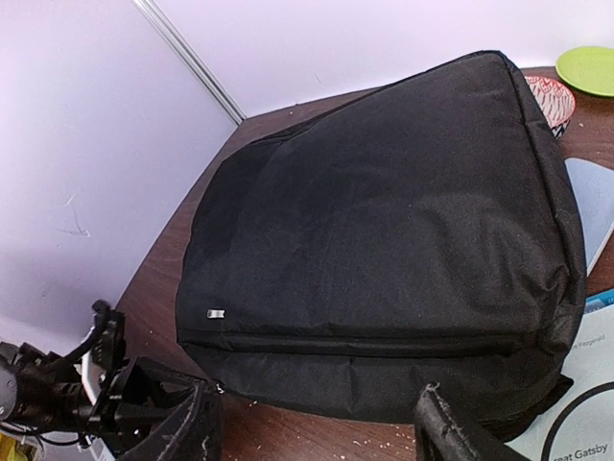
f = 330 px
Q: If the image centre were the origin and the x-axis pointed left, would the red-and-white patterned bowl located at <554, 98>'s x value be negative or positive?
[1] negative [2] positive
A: 1
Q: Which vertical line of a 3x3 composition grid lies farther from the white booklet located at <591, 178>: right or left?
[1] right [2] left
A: 2
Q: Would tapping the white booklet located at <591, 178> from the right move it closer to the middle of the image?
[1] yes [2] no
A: 1
